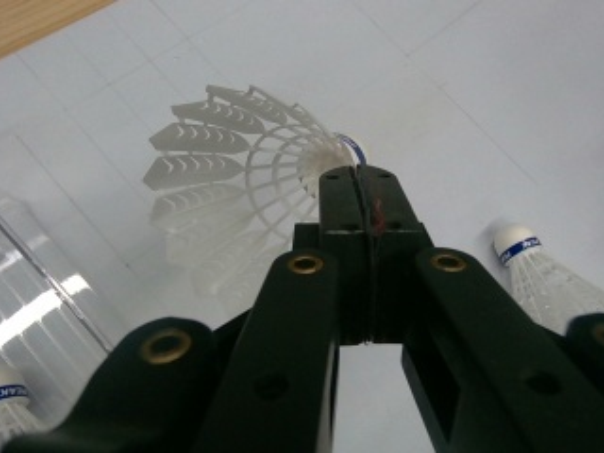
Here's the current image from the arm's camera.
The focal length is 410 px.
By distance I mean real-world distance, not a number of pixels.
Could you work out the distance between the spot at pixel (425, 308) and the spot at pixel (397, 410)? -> 0.182 m
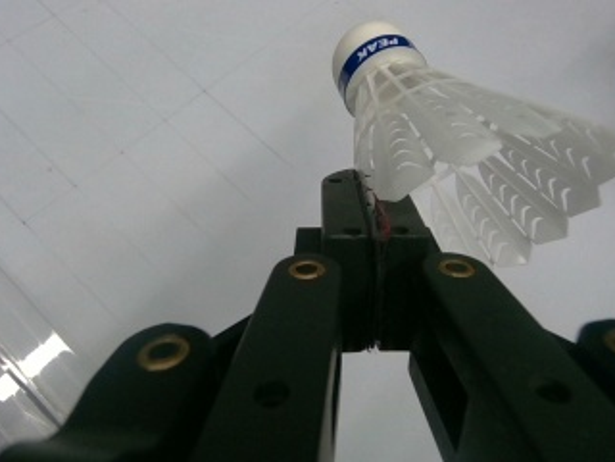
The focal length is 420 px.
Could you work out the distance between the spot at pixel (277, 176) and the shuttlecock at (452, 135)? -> 0.163 m
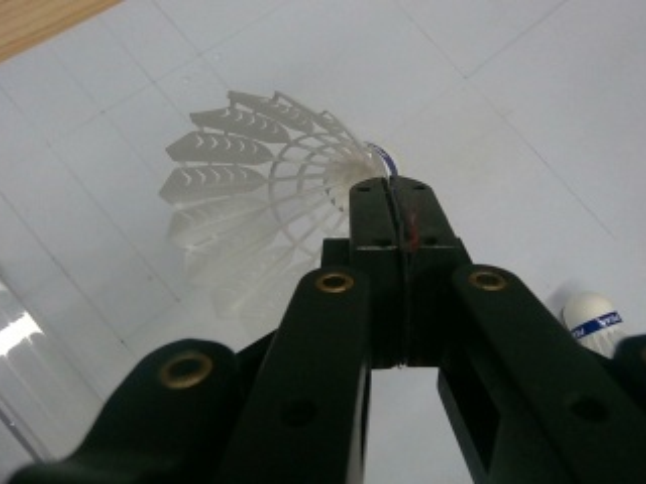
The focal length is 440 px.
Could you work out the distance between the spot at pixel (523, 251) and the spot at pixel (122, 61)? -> 0.244 m
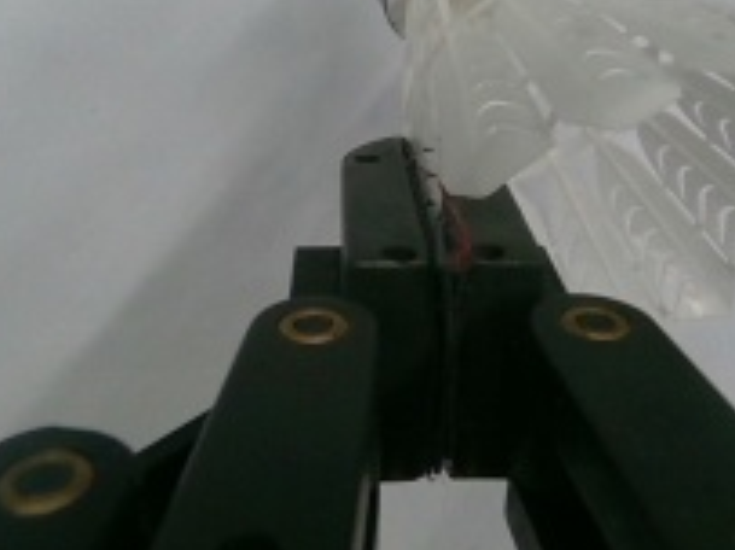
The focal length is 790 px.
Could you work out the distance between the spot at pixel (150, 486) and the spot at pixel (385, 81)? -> 0.111 m
